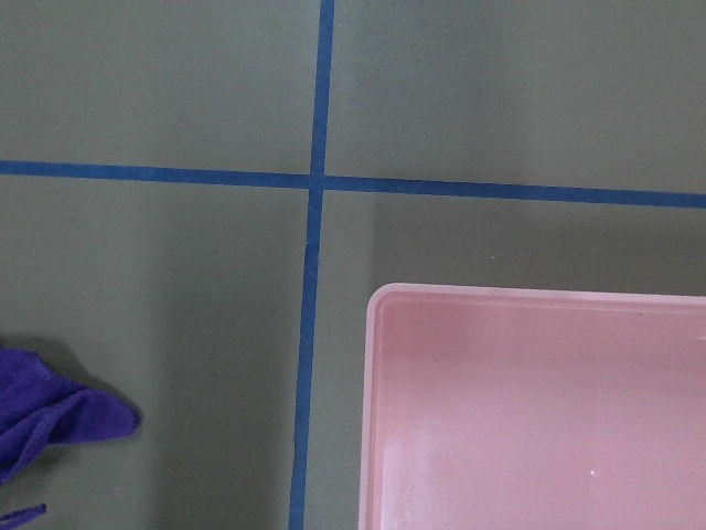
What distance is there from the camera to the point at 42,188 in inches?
14.42

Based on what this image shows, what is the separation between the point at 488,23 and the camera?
364mm

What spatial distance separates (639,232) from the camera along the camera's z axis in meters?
0.357

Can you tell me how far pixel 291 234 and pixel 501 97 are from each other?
0.178 m

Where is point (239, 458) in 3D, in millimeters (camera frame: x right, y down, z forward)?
(-80, 137, 357)

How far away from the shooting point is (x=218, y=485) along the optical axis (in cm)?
35.6

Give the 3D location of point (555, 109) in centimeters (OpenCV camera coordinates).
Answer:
(14.2, -10.9, 36.1)

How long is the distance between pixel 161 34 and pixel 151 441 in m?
0.290

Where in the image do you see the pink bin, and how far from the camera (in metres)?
[495, 292], 0.254 metres

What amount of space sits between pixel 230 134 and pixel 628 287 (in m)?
0.301

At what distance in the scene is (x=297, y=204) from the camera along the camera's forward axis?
36.3 centimetres

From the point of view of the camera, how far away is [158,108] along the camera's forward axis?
36.6 cm

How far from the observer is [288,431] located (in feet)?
1.170

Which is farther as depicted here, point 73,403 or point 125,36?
point 125,36

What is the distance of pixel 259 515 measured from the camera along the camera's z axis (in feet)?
1.165

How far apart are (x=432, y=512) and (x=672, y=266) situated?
0.238 metres
